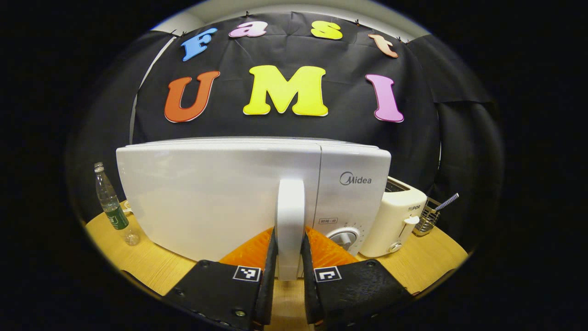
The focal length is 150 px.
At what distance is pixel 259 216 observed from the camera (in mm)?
131

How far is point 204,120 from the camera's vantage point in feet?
1.70

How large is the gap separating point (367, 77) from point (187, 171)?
75.0cm

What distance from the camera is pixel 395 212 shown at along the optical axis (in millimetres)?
171

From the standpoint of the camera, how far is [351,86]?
507mm

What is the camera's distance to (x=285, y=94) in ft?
1.72

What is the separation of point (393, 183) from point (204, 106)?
28.69 inches

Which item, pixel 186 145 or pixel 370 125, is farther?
pixel 370 125

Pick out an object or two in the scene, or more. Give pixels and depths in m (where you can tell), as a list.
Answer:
- upright door handle (291, 216): 0.105 m
- wooden table (151, 266)
- white microwave oven (220, 197): 0.125 m
- bottle (110, 202)
- wire basket (427, 218)
- cream toaster (395, 220): 0.173 m

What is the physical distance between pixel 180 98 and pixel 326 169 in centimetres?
76.3

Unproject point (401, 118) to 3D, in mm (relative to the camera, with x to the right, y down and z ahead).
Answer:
(493, -249, 496)

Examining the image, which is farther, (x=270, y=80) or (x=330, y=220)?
(x=270, y=80)

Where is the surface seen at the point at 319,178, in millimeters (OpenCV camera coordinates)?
(24, 11, 128)

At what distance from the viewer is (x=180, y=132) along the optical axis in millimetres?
505

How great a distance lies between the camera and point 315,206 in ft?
0.43

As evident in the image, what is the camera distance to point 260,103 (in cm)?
52.8

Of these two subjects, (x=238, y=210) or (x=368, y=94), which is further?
(x=368, y=94)

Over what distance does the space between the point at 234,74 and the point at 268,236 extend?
70.4 centimetres
